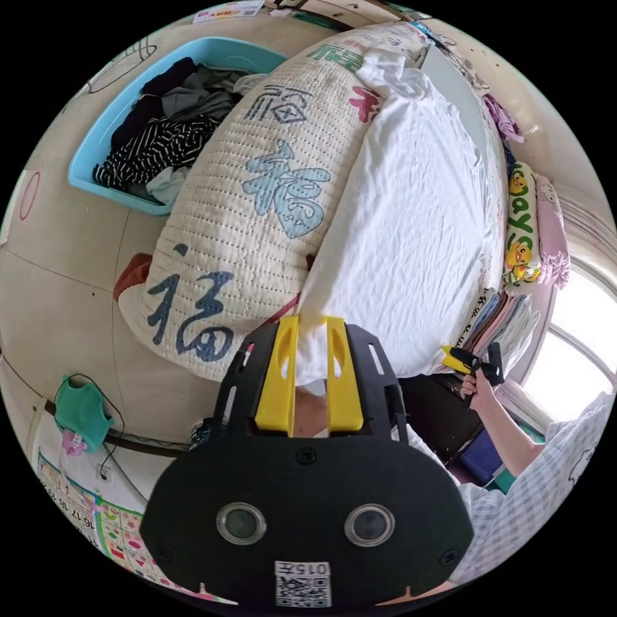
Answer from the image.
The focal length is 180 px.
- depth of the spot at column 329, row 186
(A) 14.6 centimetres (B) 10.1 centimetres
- A
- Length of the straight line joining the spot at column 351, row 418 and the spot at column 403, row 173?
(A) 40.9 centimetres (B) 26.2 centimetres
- B
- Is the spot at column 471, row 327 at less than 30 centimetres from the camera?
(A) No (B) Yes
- A
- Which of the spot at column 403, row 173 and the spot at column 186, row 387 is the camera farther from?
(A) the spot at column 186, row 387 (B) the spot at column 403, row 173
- A
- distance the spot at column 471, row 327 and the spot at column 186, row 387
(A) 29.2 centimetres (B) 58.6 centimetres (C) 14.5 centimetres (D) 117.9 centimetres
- D
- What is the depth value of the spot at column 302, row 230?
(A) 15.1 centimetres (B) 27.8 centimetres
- A
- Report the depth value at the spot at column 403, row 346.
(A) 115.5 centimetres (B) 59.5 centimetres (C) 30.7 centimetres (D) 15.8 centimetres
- C
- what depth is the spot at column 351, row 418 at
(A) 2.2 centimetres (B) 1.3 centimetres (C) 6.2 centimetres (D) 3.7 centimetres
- C
